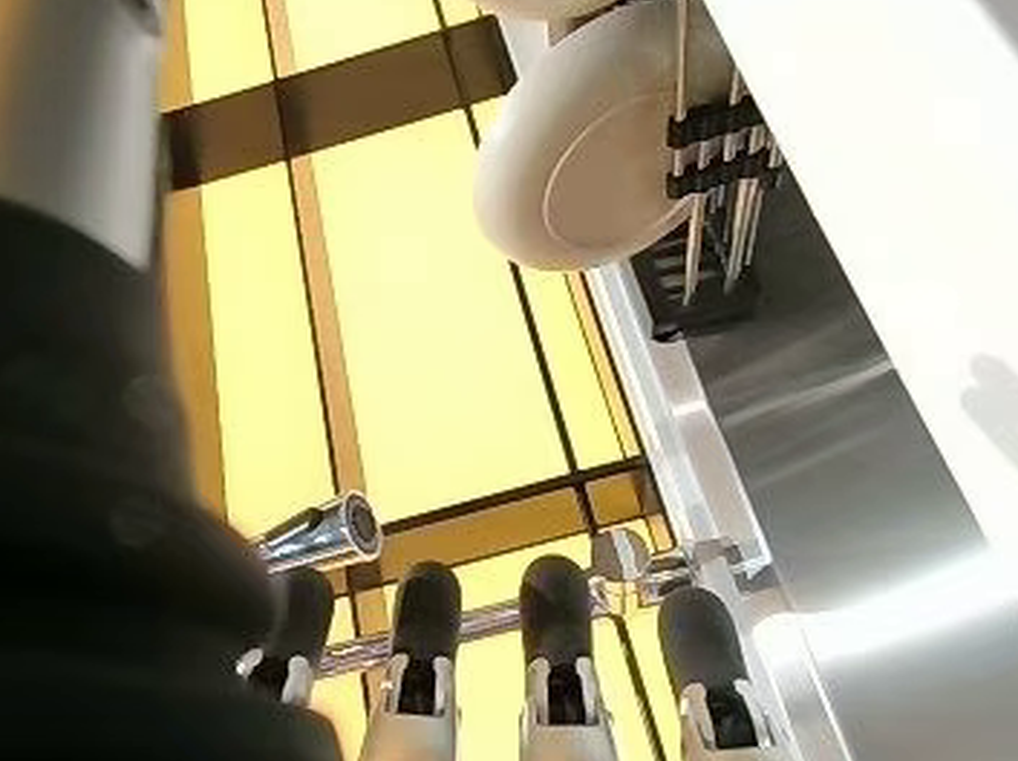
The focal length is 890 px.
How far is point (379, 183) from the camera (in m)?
1.044
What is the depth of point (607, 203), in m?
0.564
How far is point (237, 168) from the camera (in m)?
1.118
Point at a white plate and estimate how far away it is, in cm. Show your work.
Location: (572, 151)
Endpoints: (482, 146), (663, 130)
Span in the image = sqrt((663 - 482)^2 + (146 - 130)^2) = 182 px
Real span ≈ 10.8 cm
Depth = focal length * real span / span in the image = 890 * 10.8 / 182 = 52.8 cm
